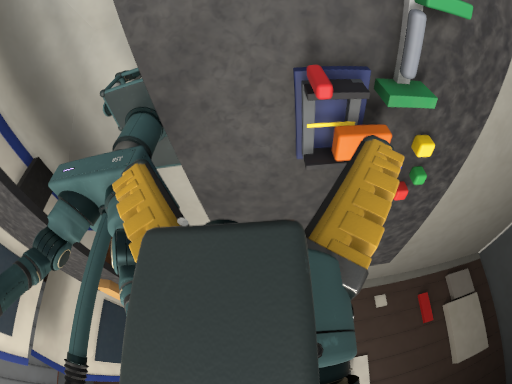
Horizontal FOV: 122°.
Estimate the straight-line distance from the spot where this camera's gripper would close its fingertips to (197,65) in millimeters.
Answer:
393

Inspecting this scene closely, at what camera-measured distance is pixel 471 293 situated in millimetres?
3660

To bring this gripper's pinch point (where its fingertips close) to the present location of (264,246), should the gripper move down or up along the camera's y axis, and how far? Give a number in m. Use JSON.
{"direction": "down", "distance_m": 0.024}

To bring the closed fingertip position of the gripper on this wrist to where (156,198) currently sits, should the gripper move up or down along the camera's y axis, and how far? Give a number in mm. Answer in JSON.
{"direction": "down", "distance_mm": 18}

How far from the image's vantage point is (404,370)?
3134 millimetres

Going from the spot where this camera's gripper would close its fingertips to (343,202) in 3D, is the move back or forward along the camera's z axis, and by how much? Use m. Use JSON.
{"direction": "back", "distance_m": 0.043}

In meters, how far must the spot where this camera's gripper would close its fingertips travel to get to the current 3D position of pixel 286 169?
0.54

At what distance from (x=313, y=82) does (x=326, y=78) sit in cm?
2.3

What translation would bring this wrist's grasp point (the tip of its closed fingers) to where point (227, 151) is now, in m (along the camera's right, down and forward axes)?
(-0.072, -0.089, 0.478)

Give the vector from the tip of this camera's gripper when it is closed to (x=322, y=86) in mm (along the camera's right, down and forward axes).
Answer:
(103, -147, 204)

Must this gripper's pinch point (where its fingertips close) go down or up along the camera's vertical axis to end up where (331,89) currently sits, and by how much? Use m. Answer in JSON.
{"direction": "up", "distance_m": 0.144}

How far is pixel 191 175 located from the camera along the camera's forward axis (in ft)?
2.22

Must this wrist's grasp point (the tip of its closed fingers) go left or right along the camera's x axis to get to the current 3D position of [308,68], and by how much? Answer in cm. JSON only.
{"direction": "right", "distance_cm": 9.5}

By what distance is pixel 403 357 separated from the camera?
3312 mm

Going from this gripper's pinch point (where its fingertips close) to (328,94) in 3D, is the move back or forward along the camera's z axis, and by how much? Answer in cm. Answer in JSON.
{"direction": "forward", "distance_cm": 21.2}

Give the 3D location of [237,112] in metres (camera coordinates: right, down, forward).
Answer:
(-0.041, -0.178, 0.515)

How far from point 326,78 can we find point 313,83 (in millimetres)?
23

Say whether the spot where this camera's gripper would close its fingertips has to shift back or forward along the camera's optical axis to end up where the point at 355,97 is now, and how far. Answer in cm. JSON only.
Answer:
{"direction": "forward", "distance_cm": 26.3}

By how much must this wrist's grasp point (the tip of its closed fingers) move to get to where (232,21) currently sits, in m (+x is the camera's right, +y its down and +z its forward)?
(-0.041, -0.292, 0.224)

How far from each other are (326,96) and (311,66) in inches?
3.29
